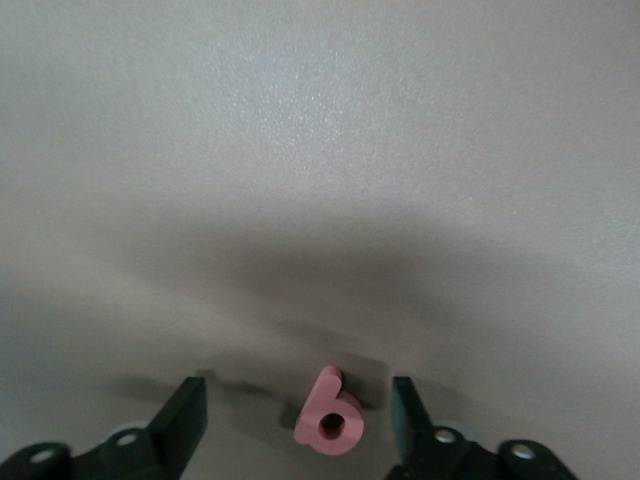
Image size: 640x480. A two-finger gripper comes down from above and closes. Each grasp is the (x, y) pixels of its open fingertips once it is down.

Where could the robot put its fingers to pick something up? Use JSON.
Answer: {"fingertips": [[274, 397], [389, 416]]}

